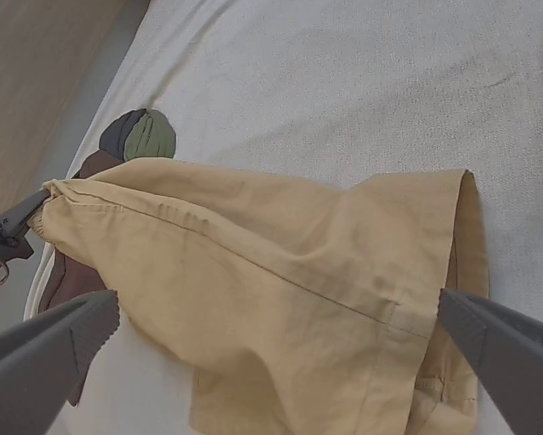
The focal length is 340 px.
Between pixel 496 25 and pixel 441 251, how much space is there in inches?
7.68

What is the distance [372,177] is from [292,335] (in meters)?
0.124

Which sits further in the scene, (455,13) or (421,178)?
(455,13)

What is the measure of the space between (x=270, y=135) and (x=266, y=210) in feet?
0.426

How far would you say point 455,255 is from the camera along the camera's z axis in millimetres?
201

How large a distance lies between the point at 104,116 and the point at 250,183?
0.766 metres

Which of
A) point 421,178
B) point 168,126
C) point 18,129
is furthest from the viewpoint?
point 18,129

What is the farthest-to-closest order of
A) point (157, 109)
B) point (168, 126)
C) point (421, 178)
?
point (157, 109) > point (168, 126) > point (421, 178)

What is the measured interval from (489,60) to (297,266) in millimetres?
212

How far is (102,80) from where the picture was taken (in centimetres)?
105.3

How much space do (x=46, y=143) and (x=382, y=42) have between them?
999 mm

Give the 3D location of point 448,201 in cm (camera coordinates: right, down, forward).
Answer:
(10.2, -0.5, 18.9)

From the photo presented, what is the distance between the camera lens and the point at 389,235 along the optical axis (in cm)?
19.8

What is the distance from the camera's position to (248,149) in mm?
399

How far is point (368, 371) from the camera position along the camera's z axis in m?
0.165

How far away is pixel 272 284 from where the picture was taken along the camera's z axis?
19.0 cm

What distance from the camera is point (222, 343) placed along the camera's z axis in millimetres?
220

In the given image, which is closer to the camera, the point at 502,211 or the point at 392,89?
the point at 502,211

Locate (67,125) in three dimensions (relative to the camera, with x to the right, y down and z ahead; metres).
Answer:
(-0.651, -0.259, 0.977)

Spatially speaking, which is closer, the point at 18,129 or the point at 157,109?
the point at 157,109

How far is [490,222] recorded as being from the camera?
0.202 m

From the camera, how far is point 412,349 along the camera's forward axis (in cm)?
16.4

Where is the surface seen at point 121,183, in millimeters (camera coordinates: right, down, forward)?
(-160, -31, 355)
